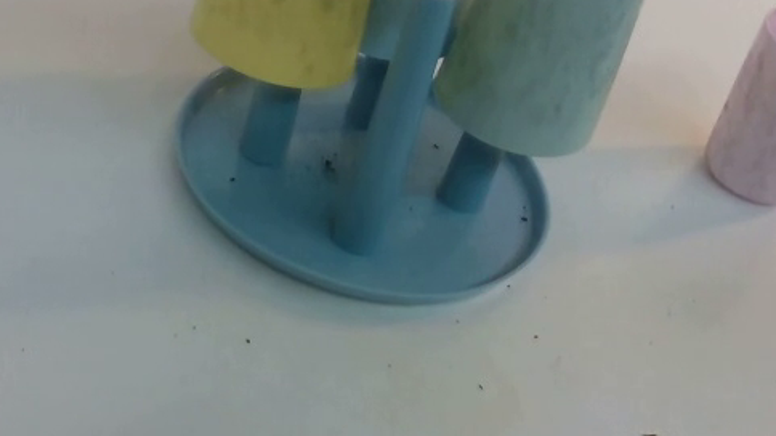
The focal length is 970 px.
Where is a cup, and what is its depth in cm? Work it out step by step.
Position in the image: (757, 151)
Edges: (758, 34), (758, 202)
Size in pixels = 202 - 34 = 168 px
Actual size: about 9.1 cm
Distance from the camera = focal length * actual size / size in pixels = 970 * 9.1 / 168 = 52.5 cm
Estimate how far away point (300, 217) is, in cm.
44.5
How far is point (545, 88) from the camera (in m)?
0.40
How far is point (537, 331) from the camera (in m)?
0.44
